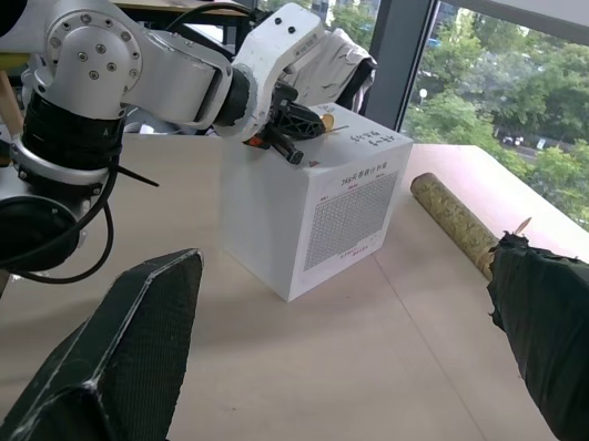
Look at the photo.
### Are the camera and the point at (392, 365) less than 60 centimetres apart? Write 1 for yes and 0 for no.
1

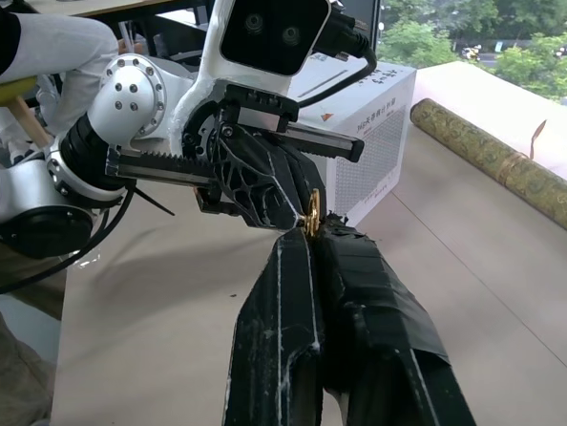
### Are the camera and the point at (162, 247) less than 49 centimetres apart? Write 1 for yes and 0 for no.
1

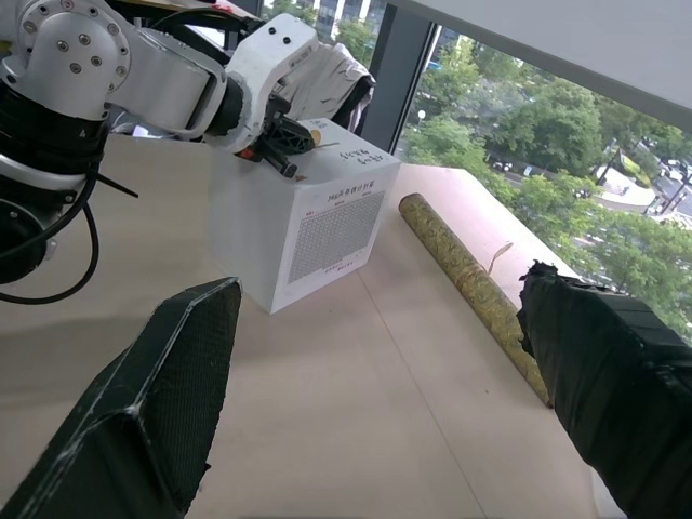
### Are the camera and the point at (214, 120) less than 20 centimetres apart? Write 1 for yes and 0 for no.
0

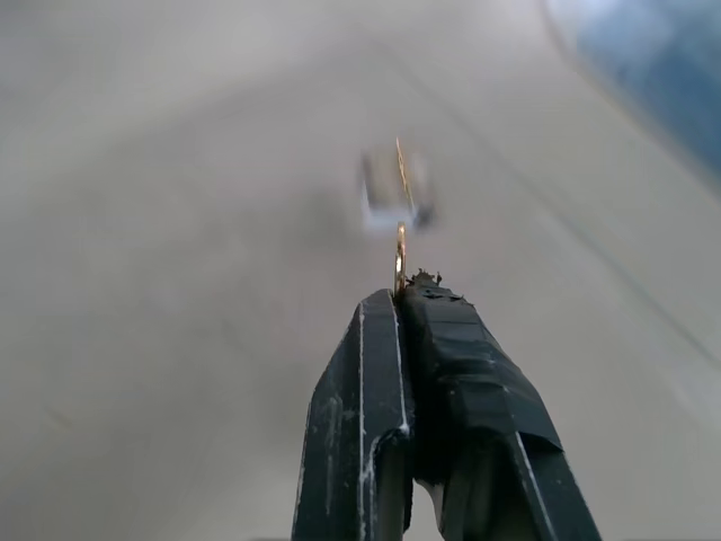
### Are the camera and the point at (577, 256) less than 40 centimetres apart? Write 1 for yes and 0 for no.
1

